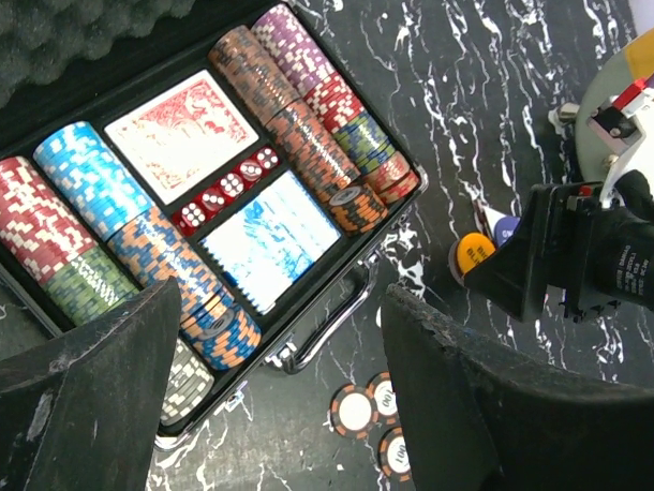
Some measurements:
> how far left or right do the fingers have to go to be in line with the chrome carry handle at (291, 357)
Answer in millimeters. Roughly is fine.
Right by 7 mm
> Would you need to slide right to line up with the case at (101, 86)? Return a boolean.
False
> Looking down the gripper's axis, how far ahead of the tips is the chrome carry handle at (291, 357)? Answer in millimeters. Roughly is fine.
67 mm
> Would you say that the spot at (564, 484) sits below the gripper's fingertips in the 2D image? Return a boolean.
True
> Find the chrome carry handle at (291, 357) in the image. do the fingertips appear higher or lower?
Higher
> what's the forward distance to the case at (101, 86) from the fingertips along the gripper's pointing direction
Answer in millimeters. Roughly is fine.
184 mm
